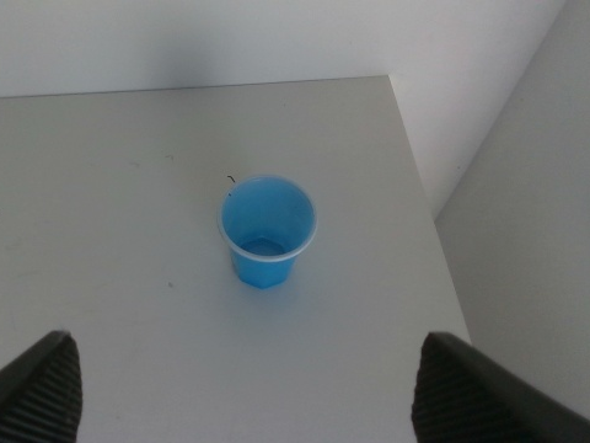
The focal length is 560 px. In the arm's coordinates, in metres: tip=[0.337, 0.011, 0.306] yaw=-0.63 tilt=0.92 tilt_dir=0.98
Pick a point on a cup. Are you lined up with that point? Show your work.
Cup: at (267, 228)
Going straight down, the gripper lands: below the image
Error right in the image ≈ 0.018 m
Error up in the image ≈ 0.208 m
Image right, in the arm's axes = (cos(yaw), sin(yaw)) = (cos(-0.63), sin(-0.63)) = (0.808, -0.589)
Image up, in the arm's axes = (-sin(yaw), cos(yaw)) = (0.589, 0.808)
Move = error right × image right + error up × image up = 0.018 × (0.808, -0.589) + 0.208 × (0.589, 0.808) = (0.137, 0.157) m
New position = tip + move = (0.337, 0.011) + (0.137, 0.157) = (0.474, 0.168) m
Length of the move = √(0.137² + 0.157²) = 0.208 m
Lined up (within 0.02 m)? 0.208 ≥ 0.02, so no
